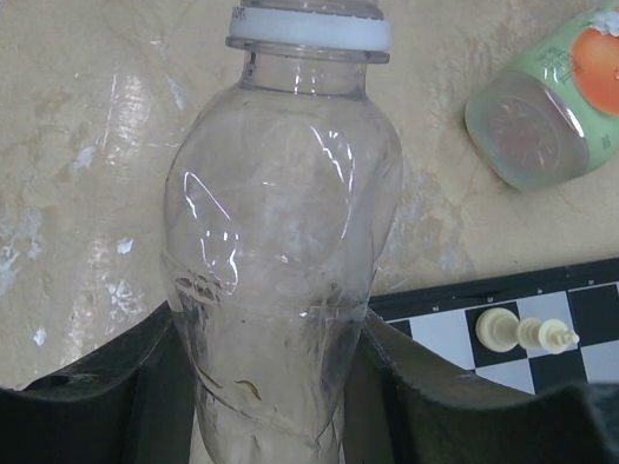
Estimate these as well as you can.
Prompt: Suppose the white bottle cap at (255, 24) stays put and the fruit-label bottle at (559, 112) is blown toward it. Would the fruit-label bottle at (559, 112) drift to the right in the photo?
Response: no

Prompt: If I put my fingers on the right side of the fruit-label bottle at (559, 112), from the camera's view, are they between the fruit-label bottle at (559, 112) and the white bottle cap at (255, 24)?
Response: no

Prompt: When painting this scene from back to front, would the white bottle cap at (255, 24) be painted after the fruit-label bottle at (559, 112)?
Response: yes

